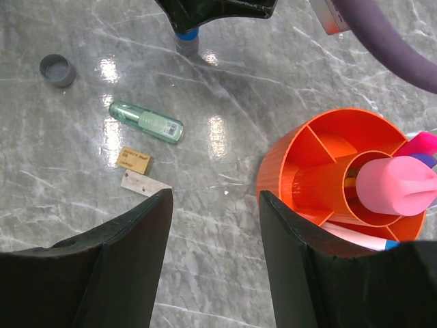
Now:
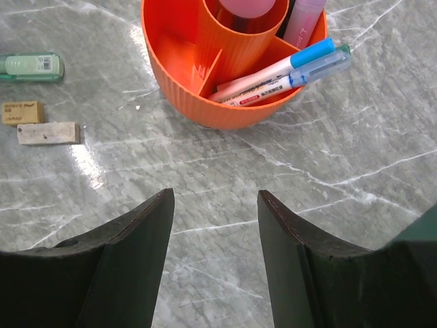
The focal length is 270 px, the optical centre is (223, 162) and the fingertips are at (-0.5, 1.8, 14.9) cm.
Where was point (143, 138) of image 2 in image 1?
[219, 221]
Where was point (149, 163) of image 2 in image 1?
[215, 244]
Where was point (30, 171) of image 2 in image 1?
[116, 209]
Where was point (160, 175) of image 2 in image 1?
[219, 258]
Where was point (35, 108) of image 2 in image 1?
[146, 162]
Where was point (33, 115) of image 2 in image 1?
[142, 167]
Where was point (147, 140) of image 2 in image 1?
[221, 224]
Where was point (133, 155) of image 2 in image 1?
[204, 232]
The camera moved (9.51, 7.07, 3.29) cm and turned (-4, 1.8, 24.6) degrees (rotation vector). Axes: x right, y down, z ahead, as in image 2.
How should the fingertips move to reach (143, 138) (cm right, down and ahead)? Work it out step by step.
Same point in image 1: (219, 221)
Lens distortion: small
Without the rotation = (219, 221) rotated by (4, -1.8, -24.6) degrees = (232, 200)
Shift in x = 232 - 143 = 89 px
Pixels from centre = 232 - 223 = 9 px
Depth = (focal length · move right - pixels from centre · move ahead) / shift = (270 · 9.51 - 9 · 3.29) / 89 = (2567.7 - 29.61) / 89 = 2538.09 / 89 = 28.5 cm
Right of the camera = (x - centre x) · depth / focal length = (143 - 223) · 28.5 / 270 = -8.4 cm
Down from the camera = (y - centre y) · depth / focal length = (138 - 162) · 28.5 / 270 = -2.5 cm
Offset = (right, down, depth) - fingertips = (-8.4, -2.5, 28.5) - (-0.5, 1.8, 14.9) = (-7.9, -4.3, 13.6) cm
Would closing now pinch that exact spot? no
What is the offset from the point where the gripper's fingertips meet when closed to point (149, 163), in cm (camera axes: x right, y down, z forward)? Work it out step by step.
Same point in image 1: (215, 244)
Lens distortion: small
Without the rotation = (215, 244) rotated by (4, -1.8, -24.6) degrees = (237, 222)
Shift in x = 237 - 149 = 88 px
Pixels from centre = 237 - 223 = 14 px
Depth = (focal length · move right - pixels from centre · move ahead) / shift = (270 · 9.51 - 14 · 3.29) / 88 = (2567.7 - 46.06) / 88 = 2521.64 / 88 = 28.7 cm
Right of the camera = (x - centre x) · depth / focal length = (149 - 223) · 28.7 / 270 = -7.9 cm
Down from the camera = (y - centre y) · depth / focal length = (163 - 162) · 28.7 / 270 = 0.1 cm
Offset = (right, down, depth) - fingertips = (-7.9, 0.1, 28.7) - (-0.5, 1.8, 14.9) = (-7.4, -1.7, 13.8) cm
Would closing now pinch that exact spot? no
